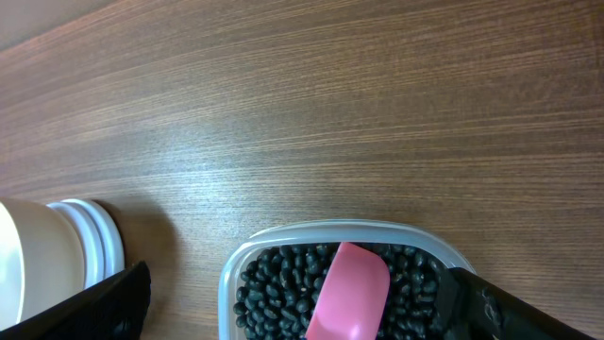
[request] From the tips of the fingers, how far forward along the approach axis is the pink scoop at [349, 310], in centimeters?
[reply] 4.8 centimeters
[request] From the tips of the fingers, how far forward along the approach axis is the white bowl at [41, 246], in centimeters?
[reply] 13.8 centimeters
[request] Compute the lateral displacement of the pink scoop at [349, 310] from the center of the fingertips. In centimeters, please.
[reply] 2.7 centimeters right
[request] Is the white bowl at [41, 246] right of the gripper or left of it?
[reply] left
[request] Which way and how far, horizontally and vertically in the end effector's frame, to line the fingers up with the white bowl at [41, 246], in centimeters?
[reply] 22.6 centimeters left; 10.0 centimeters down
